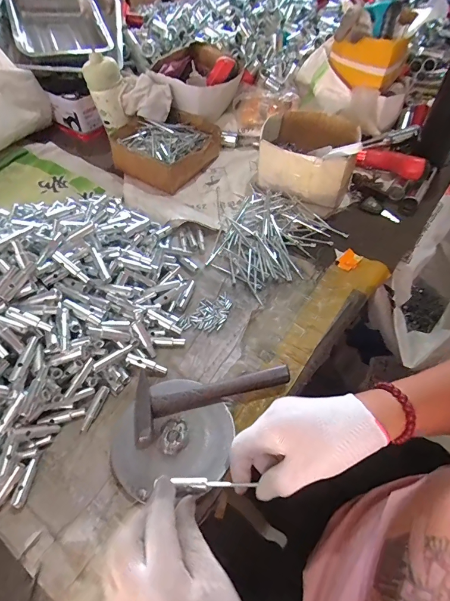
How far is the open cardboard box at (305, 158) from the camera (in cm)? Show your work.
Opposite edges: (322, 112), (322, 215)
True size across the view ≈ 18.1 cm
Size in the image = 215 − 112 = 103 px
Focal length ≈ 350 px
Depth = focal length × true size / size in the image = 350 × 18.1 / 103 = 61.5 cm
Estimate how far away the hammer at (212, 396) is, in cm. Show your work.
Opposite edges: (134, 437), (288, 367)
True size across the view ≈ 19.2 cm
Size in the image = √((288 − 134)² + (437 − 367)²) = 169 px
Depth = focal length × true size / size in the image = 350 × 19.2 / 169 = 39.8 cm
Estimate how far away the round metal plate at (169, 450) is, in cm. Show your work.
Opposite edges: (111, 437), (234, 437)
True size across the view ≈ 13.0 cm
Size in the image = 234 − 111 = 123 px
Depth = focal length × true size / size in the image = 350 × 13.0 / 123 = 37.0 cm
